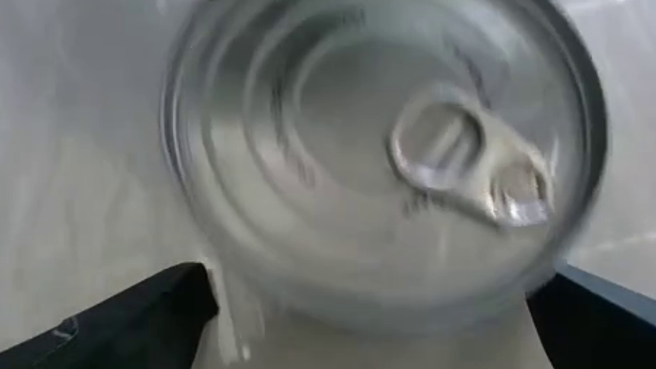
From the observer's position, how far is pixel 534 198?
8.9cm

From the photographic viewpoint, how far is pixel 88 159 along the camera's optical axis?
0.120 m

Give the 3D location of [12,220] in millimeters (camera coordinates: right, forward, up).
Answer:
(-77, 114, -9)

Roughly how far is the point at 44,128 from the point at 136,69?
28 millimetres

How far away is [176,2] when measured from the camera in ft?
0.452

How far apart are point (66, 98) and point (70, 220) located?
0.112ft

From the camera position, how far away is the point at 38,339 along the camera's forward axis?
0.066 metres

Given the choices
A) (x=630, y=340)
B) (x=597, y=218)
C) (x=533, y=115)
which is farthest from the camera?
(x=597, y=218)

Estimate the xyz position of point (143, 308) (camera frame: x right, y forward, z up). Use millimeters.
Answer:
(-30, 76, -20)

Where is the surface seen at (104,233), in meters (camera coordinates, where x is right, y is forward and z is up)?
(-0.054, 0.114, -0.012)

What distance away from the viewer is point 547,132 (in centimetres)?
9.3

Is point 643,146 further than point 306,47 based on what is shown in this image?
Yes

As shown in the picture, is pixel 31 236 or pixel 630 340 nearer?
pixel 630 340

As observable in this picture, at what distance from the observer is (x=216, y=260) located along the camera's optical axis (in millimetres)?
113

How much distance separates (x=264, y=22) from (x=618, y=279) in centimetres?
10.5

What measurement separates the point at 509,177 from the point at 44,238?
0.351 feet

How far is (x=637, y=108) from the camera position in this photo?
5.20 inches

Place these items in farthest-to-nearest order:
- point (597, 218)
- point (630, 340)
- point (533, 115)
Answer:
point (597, 218) > point (533, 115) > point (630, 340)

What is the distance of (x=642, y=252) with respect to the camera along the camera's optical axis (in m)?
0.118

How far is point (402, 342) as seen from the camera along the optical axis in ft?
0.353

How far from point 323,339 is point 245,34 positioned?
70mm

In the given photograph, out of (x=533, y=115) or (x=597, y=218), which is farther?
(x=597, y=218)

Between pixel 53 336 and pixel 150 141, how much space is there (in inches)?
2.56
